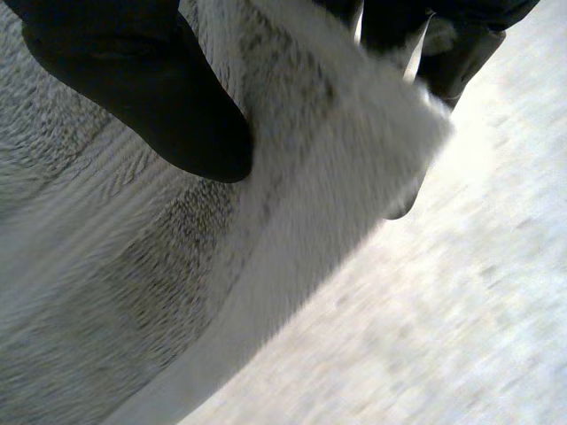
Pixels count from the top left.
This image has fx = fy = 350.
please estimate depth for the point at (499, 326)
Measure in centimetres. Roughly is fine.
roughly 57 centimetres
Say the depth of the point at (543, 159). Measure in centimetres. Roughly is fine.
roughly 69 centimetres
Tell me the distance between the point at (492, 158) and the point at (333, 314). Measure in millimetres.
roughly 441 millimetres
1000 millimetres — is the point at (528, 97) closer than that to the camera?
yes
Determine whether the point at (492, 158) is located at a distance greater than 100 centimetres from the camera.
no
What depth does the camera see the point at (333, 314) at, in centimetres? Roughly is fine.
roughly 53 centimetres
